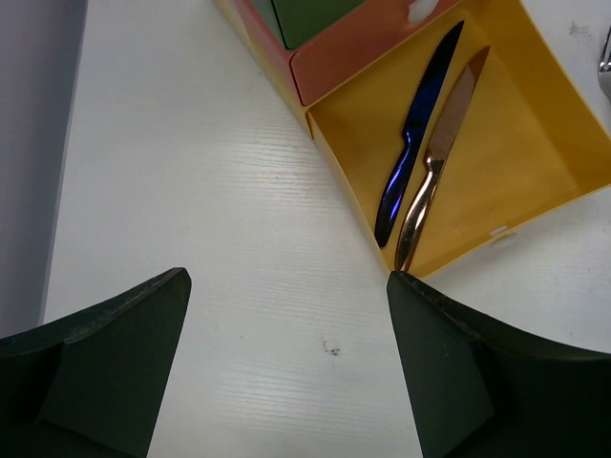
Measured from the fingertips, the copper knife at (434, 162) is 0.231 metres away.
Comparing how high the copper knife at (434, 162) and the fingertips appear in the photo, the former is higher.
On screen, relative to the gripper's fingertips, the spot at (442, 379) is lower.
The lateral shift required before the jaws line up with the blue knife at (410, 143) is 0.102 metres to the right.
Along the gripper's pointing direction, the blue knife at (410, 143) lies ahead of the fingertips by 0.192 metres.
